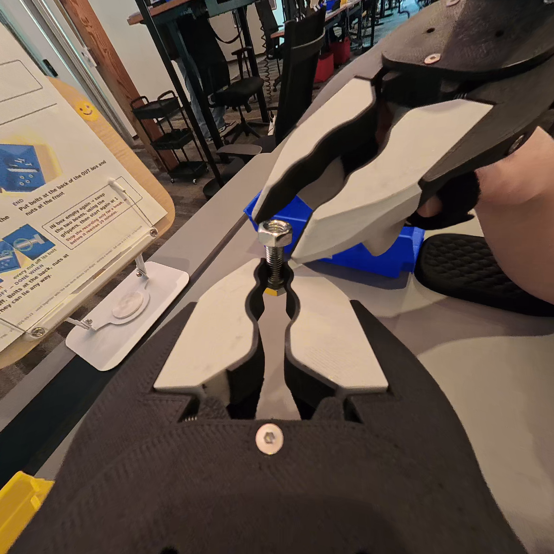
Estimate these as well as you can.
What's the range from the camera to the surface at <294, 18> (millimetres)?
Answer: I'd say 2818mm.
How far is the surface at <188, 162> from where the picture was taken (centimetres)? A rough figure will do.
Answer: The camera is 247cm from the surface at <188, 162>.
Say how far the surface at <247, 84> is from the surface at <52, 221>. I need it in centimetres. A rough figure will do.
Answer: Straight line: 290cm.
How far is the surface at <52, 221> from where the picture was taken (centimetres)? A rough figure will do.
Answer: Roughly 30cm.
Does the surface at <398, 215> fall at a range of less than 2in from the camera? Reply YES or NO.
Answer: NO
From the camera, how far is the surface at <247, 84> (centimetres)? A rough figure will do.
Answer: Maybe 244cm.
